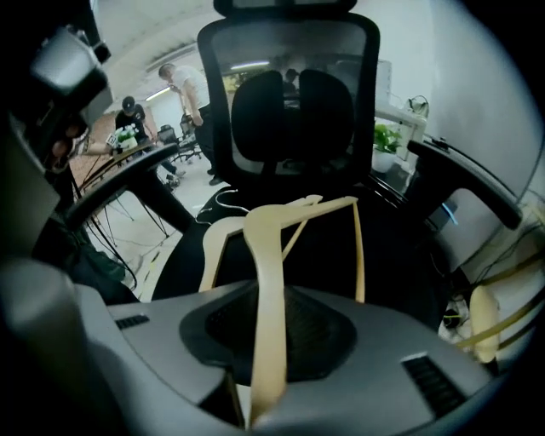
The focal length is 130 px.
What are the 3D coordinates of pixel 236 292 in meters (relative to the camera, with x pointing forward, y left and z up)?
(0.082, 0.025, -0.055)

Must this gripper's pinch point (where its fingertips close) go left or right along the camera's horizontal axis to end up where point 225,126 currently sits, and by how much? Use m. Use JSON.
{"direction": "left", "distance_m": 0.119}

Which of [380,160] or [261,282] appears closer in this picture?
[261,282]

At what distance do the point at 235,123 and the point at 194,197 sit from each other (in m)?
2.694

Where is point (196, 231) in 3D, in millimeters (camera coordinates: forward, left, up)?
(255, 164, -34)

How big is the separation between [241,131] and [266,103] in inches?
3.91

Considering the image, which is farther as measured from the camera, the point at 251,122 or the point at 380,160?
the point at 380,160

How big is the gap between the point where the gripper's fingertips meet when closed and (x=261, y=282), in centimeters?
0.9

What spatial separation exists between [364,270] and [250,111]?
427 mm

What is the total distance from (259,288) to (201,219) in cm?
24.4

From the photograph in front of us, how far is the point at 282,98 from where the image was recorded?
0.252 metres

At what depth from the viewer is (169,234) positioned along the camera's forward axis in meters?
1.776

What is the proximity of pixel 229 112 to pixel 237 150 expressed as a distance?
0.107 m

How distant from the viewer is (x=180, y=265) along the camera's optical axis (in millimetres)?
196

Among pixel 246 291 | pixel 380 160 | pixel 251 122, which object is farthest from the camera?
pixel 380 160

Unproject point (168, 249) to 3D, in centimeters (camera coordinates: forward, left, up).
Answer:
(156.7, 153.2, -49.9)

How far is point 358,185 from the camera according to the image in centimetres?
38.6

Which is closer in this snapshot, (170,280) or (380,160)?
(170,280)

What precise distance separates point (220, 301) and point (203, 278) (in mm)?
143

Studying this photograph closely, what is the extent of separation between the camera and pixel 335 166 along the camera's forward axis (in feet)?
1.152

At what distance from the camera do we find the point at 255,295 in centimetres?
9.9

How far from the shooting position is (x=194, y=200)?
243.3cm

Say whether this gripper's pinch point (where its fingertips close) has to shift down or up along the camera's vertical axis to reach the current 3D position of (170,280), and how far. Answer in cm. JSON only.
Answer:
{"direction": "down", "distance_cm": 6.0}

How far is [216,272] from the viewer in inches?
7.40

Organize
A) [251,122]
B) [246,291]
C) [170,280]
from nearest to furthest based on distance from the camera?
[246,291] → [170,280] → [251,122]

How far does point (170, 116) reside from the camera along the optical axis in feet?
10.420

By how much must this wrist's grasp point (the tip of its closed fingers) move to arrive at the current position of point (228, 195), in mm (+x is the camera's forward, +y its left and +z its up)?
(256, 119, 112)
